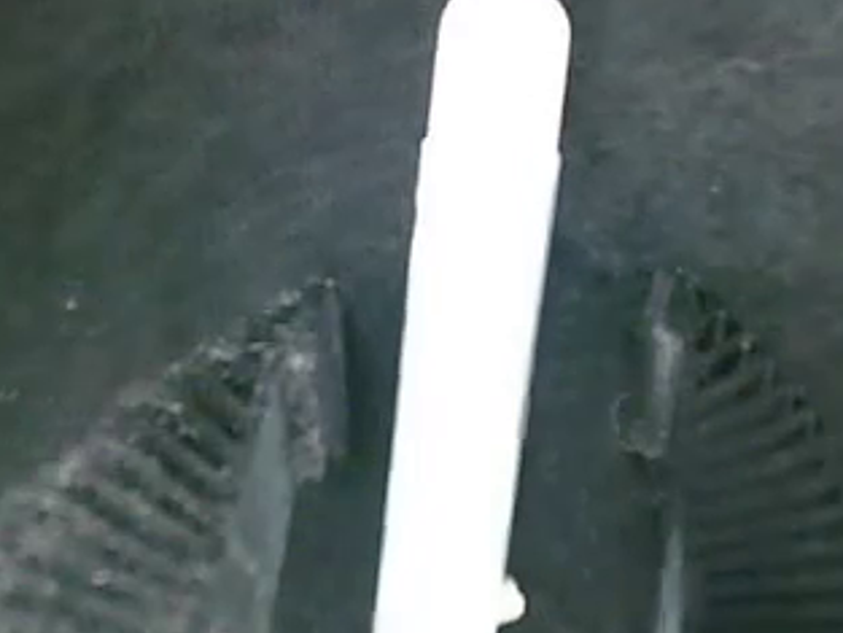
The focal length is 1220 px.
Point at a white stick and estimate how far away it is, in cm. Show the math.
Position in the image: (475, 316)
Endpoints: (397, 397), (528, 410)
Apparent size = √((528 − 397)² + (410 − 397)²) = 132 px
Real size ≈ 1.3 cm
Depth = focal length × real size / apparent size = 1220 × 1.3 / 132 = 12.0 cm
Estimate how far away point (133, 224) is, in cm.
12.3
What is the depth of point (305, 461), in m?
0.12
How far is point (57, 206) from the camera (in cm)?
12.2
